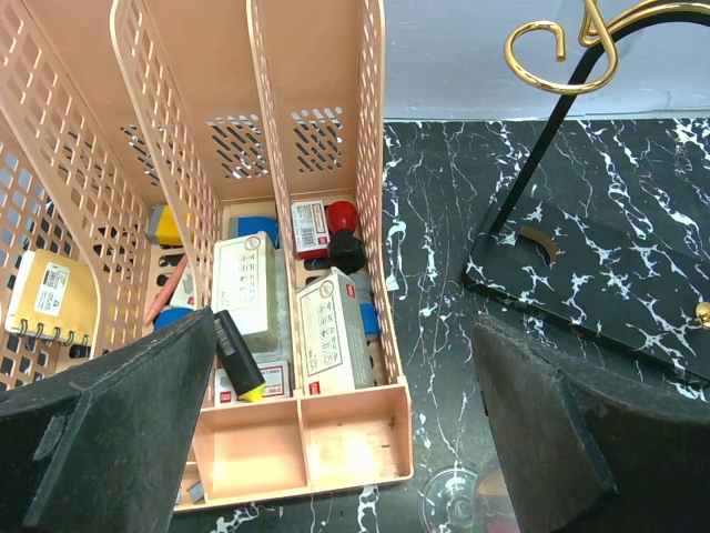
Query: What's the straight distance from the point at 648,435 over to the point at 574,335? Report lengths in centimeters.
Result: 42.9 centimeters.
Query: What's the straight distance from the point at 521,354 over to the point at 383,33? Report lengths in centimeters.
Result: 23.4 centimeters.
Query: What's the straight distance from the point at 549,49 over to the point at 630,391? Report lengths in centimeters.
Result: 59.5 centimeters.
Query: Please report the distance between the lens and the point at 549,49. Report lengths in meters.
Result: 0.549 meters.
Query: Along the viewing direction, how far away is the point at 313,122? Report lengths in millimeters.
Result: 424 millimeters.
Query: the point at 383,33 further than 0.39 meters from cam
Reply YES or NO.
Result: NO.
